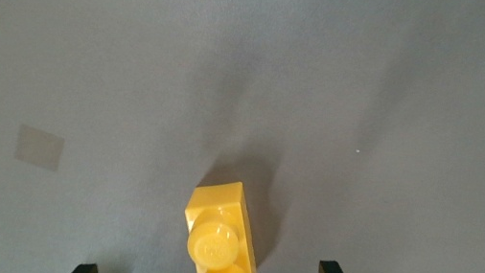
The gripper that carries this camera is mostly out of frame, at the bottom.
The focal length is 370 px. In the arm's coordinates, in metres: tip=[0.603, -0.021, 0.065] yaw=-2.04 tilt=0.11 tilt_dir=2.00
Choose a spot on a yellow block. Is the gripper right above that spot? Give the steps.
Yellow block: at (219, 244)
Where the gripper would land: (216, 245)
Error right in the picture ≈ 0.002 m
Error up in the picture ≈ 0.001 m
Picture right, in the arm's axes = (cos(yaw), sin(yaw)) = (cos(-2.04), sin(-2.04)) = (-0.452, -0.892)
Picture up, in the arm's axes = (-sin(yaw), cos(yaw)) = (0.892, -0.452)
Move = error right · picture right + error up · picture up = 0.002 · (-0.452, -0.892) + 0.001 · (0.892, -0.452) = (0.000, -0.002) m
New position = tip + move = (0.603, -0.021) + (0.000, -0.002) = (0.603, -0.023) m
Length of the move = √(0.000² + (-0.002)²) = 0.002 m
Lined up (within 0.02 m)? 0.002 < 0.02, so yes
